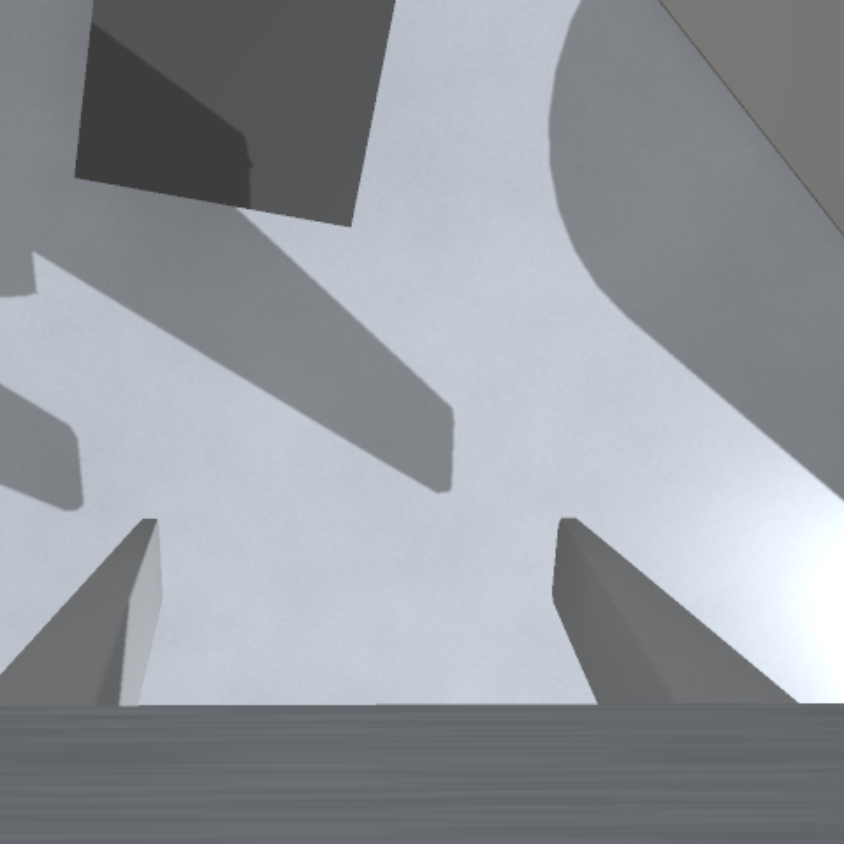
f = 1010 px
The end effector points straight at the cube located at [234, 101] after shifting 0.7 in left and 2.9 in up.
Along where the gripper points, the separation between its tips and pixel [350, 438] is 0.6 in.
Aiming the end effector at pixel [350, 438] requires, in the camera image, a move up.
